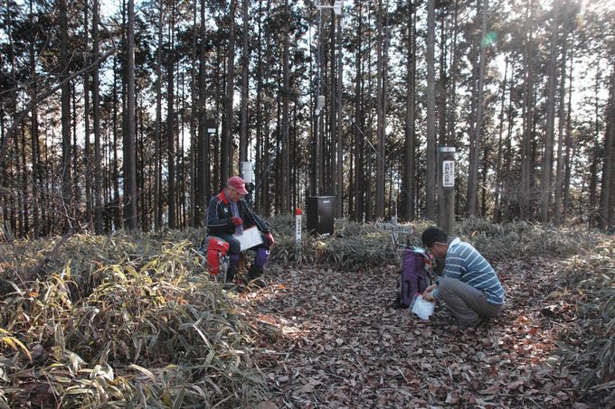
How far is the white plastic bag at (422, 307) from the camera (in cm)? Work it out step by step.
Opposite edges: (412, 301), (433, 313)
Actual span ≈ 25.9 cm
Span in pixels = √((433 - 412)² + (313 - 301)²) = 24 px
Focal length ≈ 390 px
Distance = focal length · actual span / span in pixels = 390 · 25.9 / 24 = 420.9 cm
